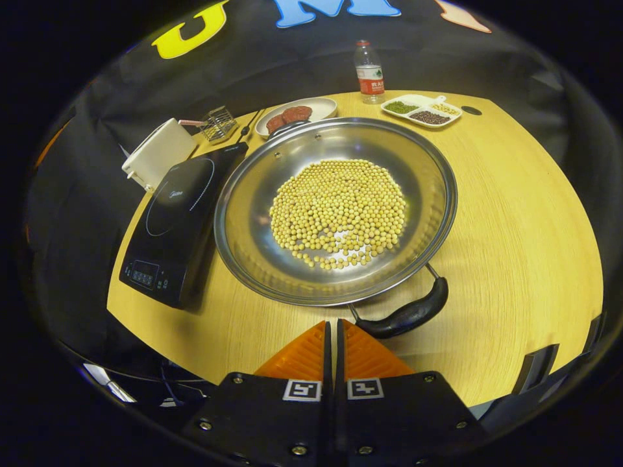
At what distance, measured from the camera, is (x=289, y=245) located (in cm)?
24.3

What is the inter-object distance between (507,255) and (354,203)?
20.9cm

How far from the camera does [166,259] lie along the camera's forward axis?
0.849 feet

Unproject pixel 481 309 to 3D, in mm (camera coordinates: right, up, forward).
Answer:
(178, -90, 151)

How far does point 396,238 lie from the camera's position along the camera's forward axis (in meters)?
0.208

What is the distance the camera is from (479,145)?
25.5 cm

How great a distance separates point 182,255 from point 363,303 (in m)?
0.249

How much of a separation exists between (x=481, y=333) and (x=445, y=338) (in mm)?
44

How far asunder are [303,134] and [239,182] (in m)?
0.119

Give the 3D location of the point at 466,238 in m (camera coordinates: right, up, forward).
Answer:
(0.183, -0.005, 0.197)

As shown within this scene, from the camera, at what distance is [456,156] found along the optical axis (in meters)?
0.261

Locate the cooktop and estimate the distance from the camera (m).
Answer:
(180, 211), 0.308 m

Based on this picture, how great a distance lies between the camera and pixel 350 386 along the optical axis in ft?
0.199

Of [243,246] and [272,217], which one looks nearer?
[243,246]

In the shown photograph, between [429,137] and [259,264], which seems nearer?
[259,264]

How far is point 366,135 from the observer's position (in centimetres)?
24.5

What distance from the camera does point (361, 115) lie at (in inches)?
15.83

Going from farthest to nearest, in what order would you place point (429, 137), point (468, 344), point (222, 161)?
point (222, 161) > point (429, 137) > point (468, 344)
